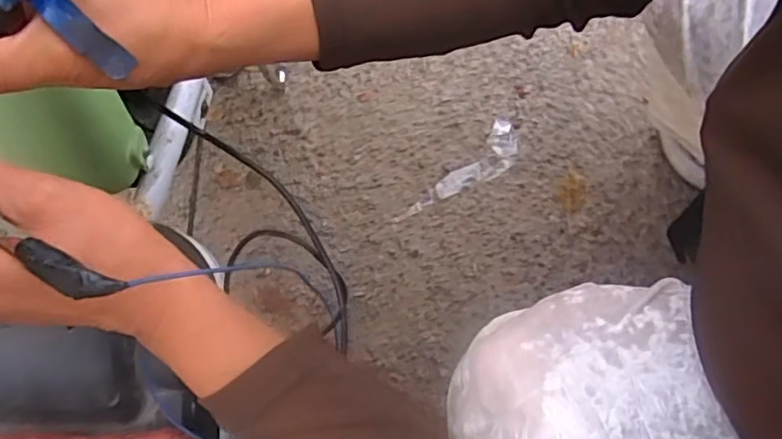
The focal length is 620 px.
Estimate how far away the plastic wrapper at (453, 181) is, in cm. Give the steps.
Opposite edges: (396, 223), (506, 118)
Physical size ≈ 18.9 cm
Apparent size = √((506 - 396)² + (223 - 118)²) = 152 px
Depth = focal length · physical size / apparent size = 620 · 18.9 / 152 = 77.1 cm
